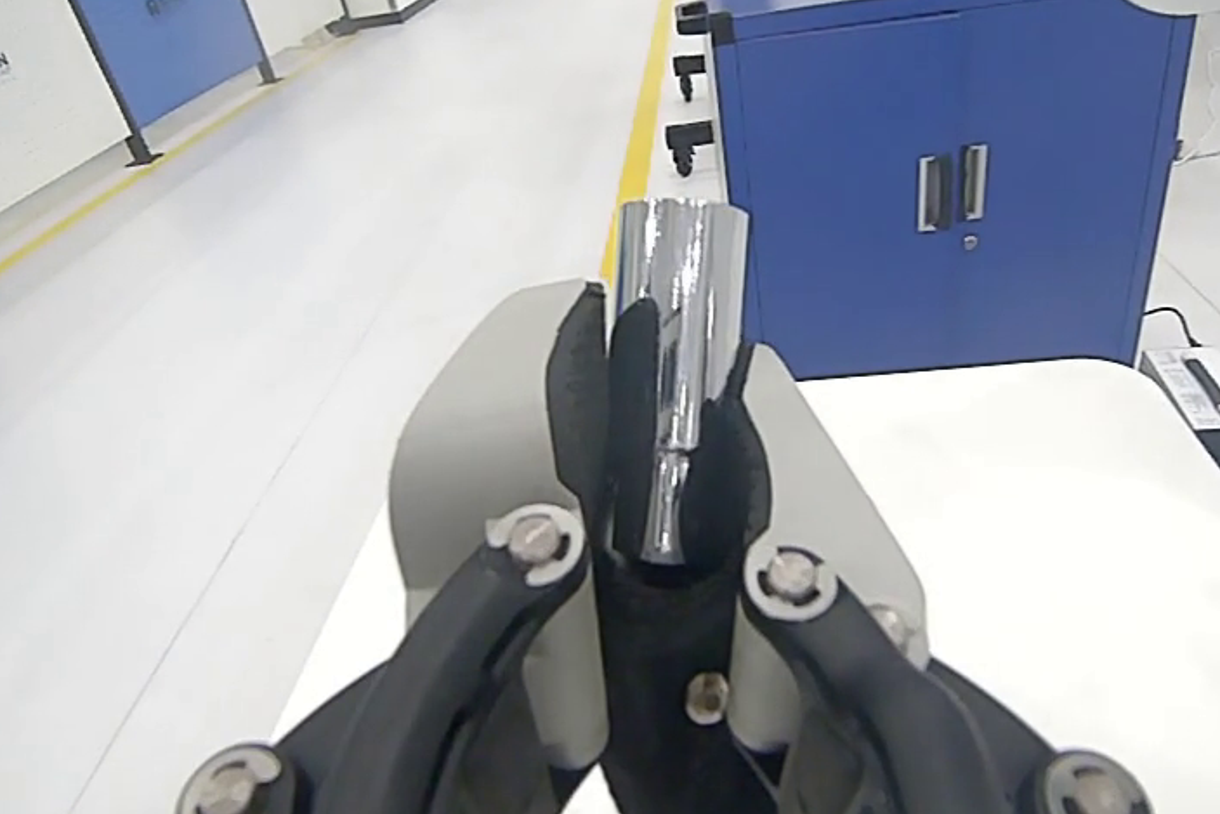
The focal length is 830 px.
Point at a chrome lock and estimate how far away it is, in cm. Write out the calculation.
Location: (689, 269)
Endpoints: (664, 561), (685, 197)
Apparent span = sqrt((685 - 664)^2 + (561 - 197)^2) = 365 px
Physical span ≈ 5.0 cm
Distance = focal length * physical span / apparent span = 830 * 5.0 / 365 = 11.4 cm
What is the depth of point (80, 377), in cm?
221.9
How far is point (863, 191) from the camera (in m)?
1.17
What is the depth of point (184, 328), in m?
2.38
